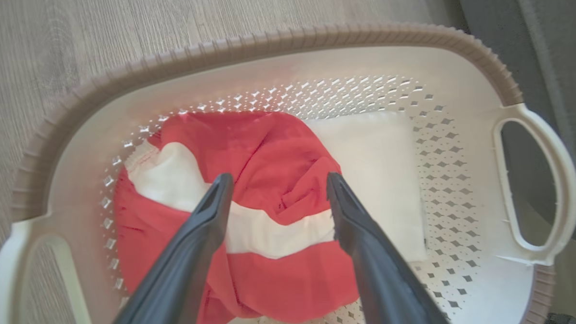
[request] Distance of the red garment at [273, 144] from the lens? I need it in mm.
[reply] Around 190 mm.
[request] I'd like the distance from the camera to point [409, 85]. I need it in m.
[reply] The camera is 0.178 m from point [409, 85].
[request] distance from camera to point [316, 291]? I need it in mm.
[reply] 185 mm or so.
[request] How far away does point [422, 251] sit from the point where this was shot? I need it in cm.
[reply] It's roughly 25.1 cm from the lens.
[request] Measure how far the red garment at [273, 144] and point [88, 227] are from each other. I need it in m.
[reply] ~0.127 m
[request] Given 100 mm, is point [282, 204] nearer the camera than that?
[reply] No.
